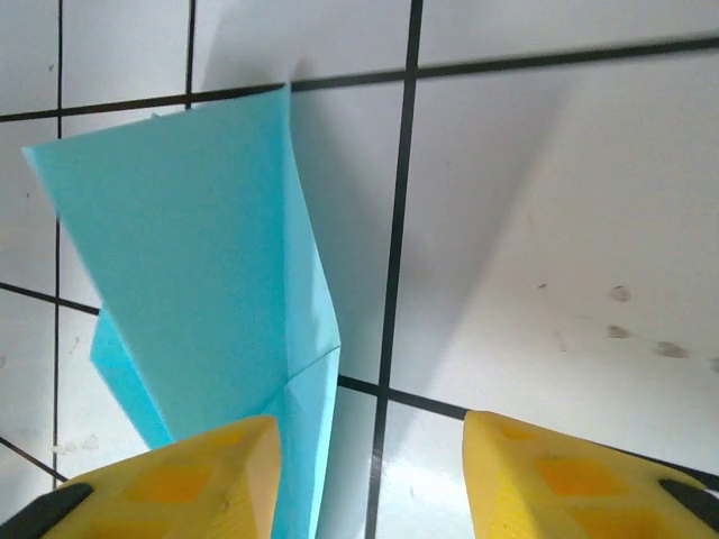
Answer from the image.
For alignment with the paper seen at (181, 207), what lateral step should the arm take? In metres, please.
left: 0.055
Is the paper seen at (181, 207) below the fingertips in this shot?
No
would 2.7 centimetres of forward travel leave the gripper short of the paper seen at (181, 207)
Yes
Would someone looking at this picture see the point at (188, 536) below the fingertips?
Yes
